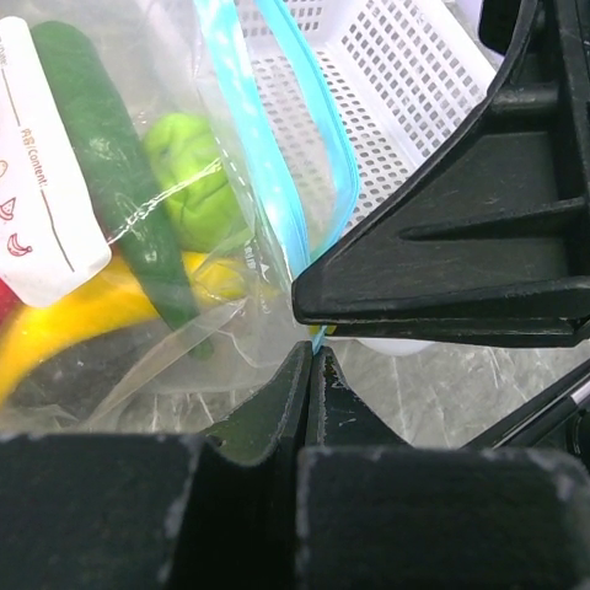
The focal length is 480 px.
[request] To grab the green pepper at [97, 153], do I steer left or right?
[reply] left
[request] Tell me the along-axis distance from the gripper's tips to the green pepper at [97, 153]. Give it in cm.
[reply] 5.3 cm
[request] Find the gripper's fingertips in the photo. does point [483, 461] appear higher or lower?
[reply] lower
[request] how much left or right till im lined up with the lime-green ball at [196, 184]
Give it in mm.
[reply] left 39 mm
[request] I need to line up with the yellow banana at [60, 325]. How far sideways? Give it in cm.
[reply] left 8.2 cm
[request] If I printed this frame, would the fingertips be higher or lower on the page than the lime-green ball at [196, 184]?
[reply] lower
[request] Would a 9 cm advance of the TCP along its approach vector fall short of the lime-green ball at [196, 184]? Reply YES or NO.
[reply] NO
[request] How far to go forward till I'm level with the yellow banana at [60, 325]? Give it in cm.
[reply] 0.8 cm
